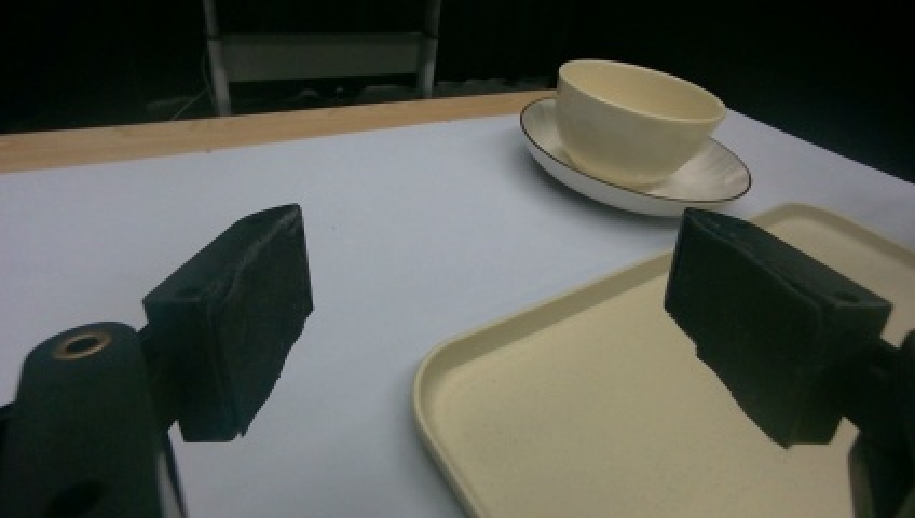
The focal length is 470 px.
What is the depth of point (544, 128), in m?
0.406
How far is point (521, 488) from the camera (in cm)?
16.8
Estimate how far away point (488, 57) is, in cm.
234.2
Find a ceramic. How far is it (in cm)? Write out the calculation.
Location: (637, 117)
Endpoints: (556, 107), (705, 144)
Size in pixels = sqrt((705 - 556)^2 + (144 - 107)^2) = 154 px
True size ≈ 10.5 cm
Distance from the camera = focal length * true size / size in pixels = 470 * 10.5 / 154 = 32.0 cm
